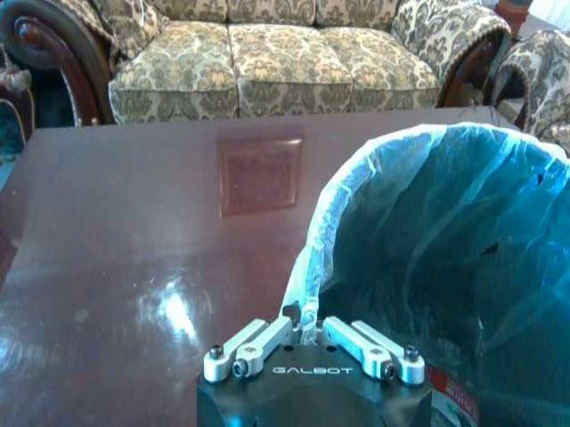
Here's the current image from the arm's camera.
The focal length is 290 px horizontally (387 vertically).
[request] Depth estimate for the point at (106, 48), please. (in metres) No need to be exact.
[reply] 1.2
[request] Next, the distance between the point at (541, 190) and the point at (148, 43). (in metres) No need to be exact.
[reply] 1.5
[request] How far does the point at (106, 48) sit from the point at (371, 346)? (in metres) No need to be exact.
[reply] 1.4
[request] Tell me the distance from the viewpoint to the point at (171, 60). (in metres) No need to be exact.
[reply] 1.2
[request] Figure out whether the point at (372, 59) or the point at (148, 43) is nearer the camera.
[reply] point at (148, 43)
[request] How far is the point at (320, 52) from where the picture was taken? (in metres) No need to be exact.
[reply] 1.5
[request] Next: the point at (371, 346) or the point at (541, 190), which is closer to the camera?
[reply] point at (371, 346)
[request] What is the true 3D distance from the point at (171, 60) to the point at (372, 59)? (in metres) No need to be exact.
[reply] 1.0
